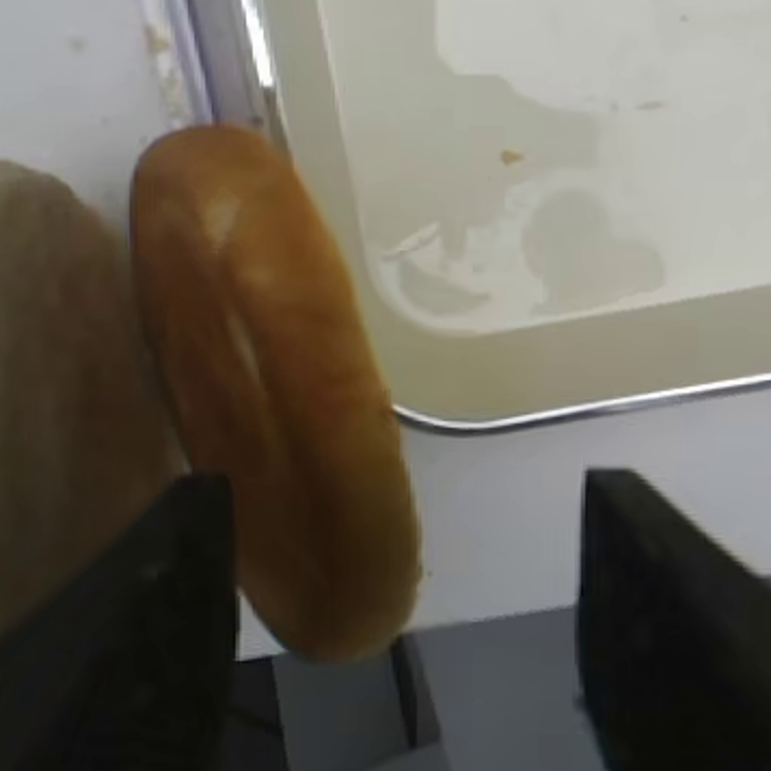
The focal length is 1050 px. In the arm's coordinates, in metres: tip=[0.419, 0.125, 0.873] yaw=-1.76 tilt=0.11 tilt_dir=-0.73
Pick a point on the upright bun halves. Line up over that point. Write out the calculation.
Upright bun halves: pixel (275, 387)
Where the gripper would land: (402, 487)
Gap right in the picture: about -0.017 m
Gap up in the picture: about 0.012 m
Picture right, in the arm's axes = (cos(yaw), sin(yaw)) = (cos(-1.76), sin(-1.76)) = (-0.188, -0.982)
Picture up, in the arm's axes = (-sin(yaw), cos(yaw)) = (0.982, -0.188)
Move = gap right * picture right + gap up * picture up = -0.017 * (-0.188, -0.982) + 0.012 * (0.982, -0.188) = (0.015, 0.014) m
Target = tip + move = (0.419, 0.125) + (0.015, 0.014) = (0.434, 0.139) m
Distance to move = sqrt(0.015^2 + 0.014^2) = 0.021 m
Lined up before the move (within 0.02 m)? 0.021 >= 0.02, so no
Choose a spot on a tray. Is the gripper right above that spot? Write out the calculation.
Tray: pixel (659, 366)
Where the gripper would land: (402, 487)
Gap right in the picture: about 0.053 m
Gap up in the picture: about -0.007 m, ignoring height (the point only appears above the landing spot because of the viewpoint)
Picture right, in the arm's axes = (cos(yaw), sin(yaw)) = (cos(-1.76), sin(-1.76)) = (-0.188, -0.982)
Picture up, in the arm's axes = (-sin(yaw), cos(yaw)) = (0.982, -0.188)
Move = gap right * picture right + gap up * picture up = 0.053 * (-0.188, -0.982) + (-0.007) * (0.982, -0.188) = (-0.017, -0.051) m
Target = tip + move = (0.419, 0.125) + (-0.017, -0.051) = (0.402, 0.074) m
Distance to move = sqrt((-0.017)^2 + (-0.051)^2) = 0.054 m
Lined up (within 0.02 m)? 0.054 >= 0.02, so no
